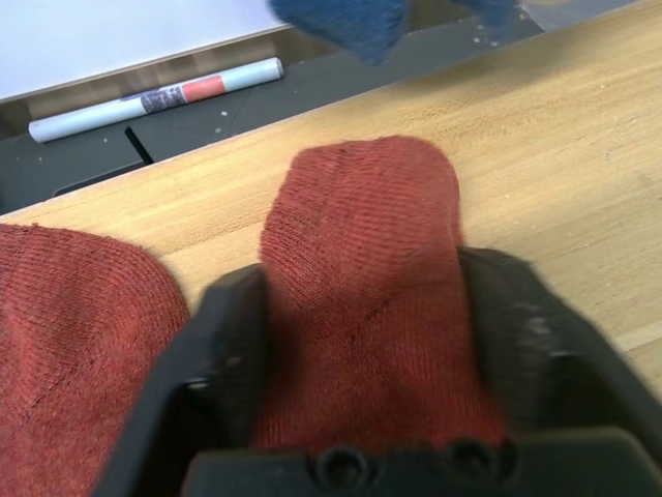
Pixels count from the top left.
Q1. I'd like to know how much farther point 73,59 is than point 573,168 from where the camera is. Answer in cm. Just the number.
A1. 71.7

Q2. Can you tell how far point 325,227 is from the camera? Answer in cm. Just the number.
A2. 10.0

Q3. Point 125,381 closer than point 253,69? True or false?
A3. true

